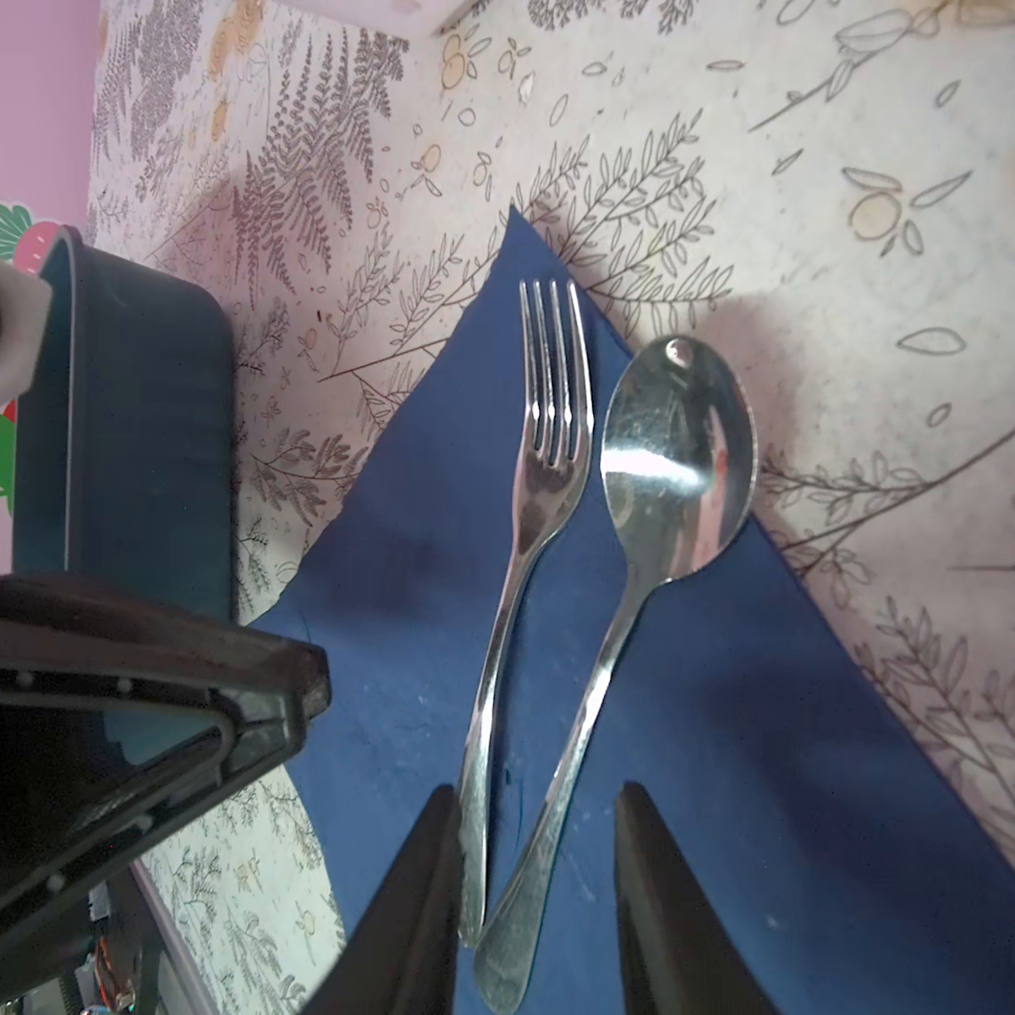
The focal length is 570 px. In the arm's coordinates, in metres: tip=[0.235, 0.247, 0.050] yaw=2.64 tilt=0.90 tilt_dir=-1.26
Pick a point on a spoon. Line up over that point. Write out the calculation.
Spoon: at (678, 431)
Going straight down, the gripper lands at: (648, 760)
Gap right in the picture ≈ 0.014 m
Gap up in the picture ≈ 0.064 m
Picture right, in the arm's axes = (cos(yaw), sin(yaw)) = (cos(2.64), sin(2.64)) = (-0.877, 0.481)
Picture up, in the arm's axes = (-sin(yaw), cos(yaw)) = (-0.481, -0.877)
Move = gap right · picture right + gap up · picture up = 0.014 · (-0.877, 0.481) + 0.064 · (-0.481, -0.877) = (-0.043, -0.049) m
Target = tip + move = (0.235, 0.247) + (-0.043, -0.049) = (0.192, 0.198) m
Length of the move = √((-0.043)² + (-0.049)²) = 0.065 m
Lined up to begin with (within 0.02 m)? 0.065 ≥ 0.02, so no
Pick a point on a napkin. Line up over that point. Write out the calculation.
Napkin: at (870, 900)
Going straight down, the gripper lands at: (648, 760)
Gap right in the picture ≈ 0.041 m
Gap up in the picture ≈ -0.012 m
Picture right, in the arm's axes = (cos(yaw), sin(yaw)) = (cos(2.64), sin(2.64)) = (-0.877, 0.481)
Picture up, in the arm's axes = (-sin(yaw), cos(yaw)) = (-0.481, -0.877)
Move = gap right · picture right + gap up · picture up = 0.041 · (-0.877, 0.481) + (-0.012) · (-0.481, -0.877) = (-0.030, 0.030) m
Target = tip + move = (0.235, 0.247) + (-0.030, 0.030) = (0.205, 0.277) m
Length of the move = √((-0.030)² + 0.030²) = 0.042 m
Lined up to begin with (within 0.02 m)? 0.042 ≥ 0.02, so no
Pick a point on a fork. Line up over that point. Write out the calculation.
Fork: at (555, 446)
Going straight down, the gripper lands at: (648, 760)
Gap right in the picture ≈ -0.022 m
Gap up in the picture ≈ 0.067 m
Picture right, in the arm's axes = (cos(yaw), sin(yaw)) = (cos(2.64), sin(2.64)) = (-0.877, 0.481)
Picture up, in the arm's axes = (-sin(yaw), cos(yaw)) = (-0.481, -0.877)
Move = gap right · picture right + gap up · picture up = -0.022 · (-0.877, 0.481) + 0.067 · (-0.481, -0.877) = (-0.013, -0.069) m
Target = tip + move = (0.235, 0.247) + (-0.013, -0.069) = (0.222, 0.178) m
Length of the move = √((-0.013)² + (-0.069)²) = 0.070 m
Lined up to begin with (within 0.02 m)? 0.070 ≥ 0.02, so no
